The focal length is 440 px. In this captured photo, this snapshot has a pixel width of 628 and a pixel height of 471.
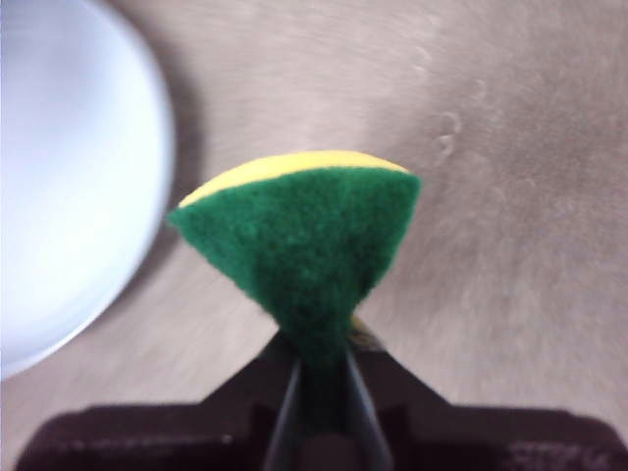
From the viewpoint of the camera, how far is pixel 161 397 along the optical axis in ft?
0.73

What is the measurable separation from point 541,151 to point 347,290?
0.18 m

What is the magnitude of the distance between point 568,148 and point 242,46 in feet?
0.59

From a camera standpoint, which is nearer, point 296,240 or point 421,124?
point 296,240

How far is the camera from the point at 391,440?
6.4cm

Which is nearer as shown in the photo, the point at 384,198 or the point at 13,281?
the point at 384,198

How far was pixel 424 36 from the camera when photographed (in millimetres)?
239

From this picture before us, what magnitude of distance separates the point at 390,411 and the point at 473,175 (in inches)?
7.27

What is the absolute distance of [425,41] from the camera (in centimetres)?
23.9

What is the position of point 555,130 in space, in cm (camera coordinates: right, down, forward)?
(12.0, -5.4, 22.9)

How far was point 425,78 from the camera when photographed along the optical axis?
23.6cm

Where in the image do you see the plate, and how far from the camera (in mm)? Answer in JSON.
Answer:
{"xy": [69, 196], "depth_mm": 233}

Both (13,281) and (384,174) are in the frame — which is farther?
(13,281)

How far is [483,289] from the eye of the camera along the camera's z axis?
8.72 inches

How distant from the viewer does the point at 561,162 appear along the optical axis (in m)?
0.23

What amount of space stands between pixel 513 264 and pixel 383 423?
0.18m

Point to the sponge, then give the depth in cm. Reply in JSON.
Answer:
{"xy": [304, 235], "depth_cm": 8.9}

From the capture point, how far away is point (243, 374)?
0.300 ft

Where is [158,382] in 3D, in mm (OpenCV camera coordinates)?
(-83, 75, 225)
